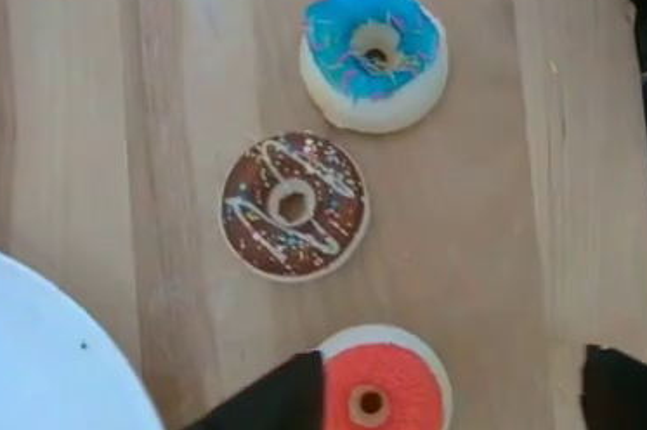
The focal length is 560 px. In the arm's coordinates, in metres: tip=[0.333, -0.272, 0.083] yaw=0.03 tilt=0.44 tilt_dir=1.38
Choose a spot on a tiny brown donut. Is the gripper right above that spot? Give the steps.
Tiny brown donut: at (294, 207)
Going straight down, the gripper lands at: (407, 341)
Gap right in the picture: about -0.036 m
Gap up in the picture: about 0.043 m
Picture right, in the arm's axes = (cos(yaw), sin(yaw)) = (cos(0.03), sin(0.03)) = (1.000, 0.030)
Picture up, in the arm's axes = (-sin(yaw), cos(yaw)) = (-0.030, 1.000)
Move = gap right * picture right + gap up * picture up = -0.036 * (1.000, 0.030) + 0.043 * (-0.030, 1.000) = (-0.037, 0.042) m
Goal = tip + move = (0.333, -0.272) + (-0.037, 0.042) = (0.296, -0.230) m
Length of the move = sqrt((-0.037)^2 + 0.042^2) = 0.056 m
Lined up (within 0.02 m)? 0.056 >= 0.02, so no
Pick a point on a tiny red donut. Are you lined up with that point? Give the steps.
Tiny red donut: at (380, 406)
Going straight down, the gripper lands at: (407, 341)
Gap right in the picture: about -0.009 m
Gap up in the picture: about -0.020 m
Picture right, in the arm's axes = (cos(yaw), sin(yaw)) = (cos(0.03), sin(0.03)) = (1.000, 0.030)
Picture up, in the arm's axes = (-sin(yaw), cos(yaw)) = (-0.030, 1.000)
Move = gap right * picture right + gap up * picture up = -0.009 * (1.000, 0.030) + (-0.020) * (-0.030, 1.000) = (-0.008, -0.020) m
Goal = tip + move = (0.333, -0.272) + (-0.008, -0.020) = (0.325, -0.292) m
Length of the move = sqrt((-0.008)^2 + (-0.020)^2) = 0.022 m
Lined up (within 0.02 m)? 0.022 >= 0.02, so no
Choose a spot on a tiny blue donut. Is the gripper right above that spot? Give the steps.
Tiny blue donut: at (375, 54)
Going straight down, the gripper lands at: (407, 341)
Gap right in the picture: about -0.010 m
Gap up in the picture: about 0.094 m
Picture right, in the arm's axes = (cos(yaw), sin(yaw)) = (cos(0.03), sin(0.03)) = (1.000, 0.030)
Picture up, in the arm's axes = (-sin(yaw), cos(yaw)) = (-0.030, 1.000)
Move = gap right * picture right + gap up * picture up = -0.010 * (1.000, 0.030) + 0.094 * (-0.030, 1.000) = (-0.013, 0.094) m
Goal = tip + move = (0.333, -0.272) + (-0.013, 0.094) = (0.320, -0.178) m
Length of the move = sqrt((-0.013)^2 + 0.094^2) = 0.095 m
Lined up (within 0.02 m)? 0.095 >= 0.02, so no
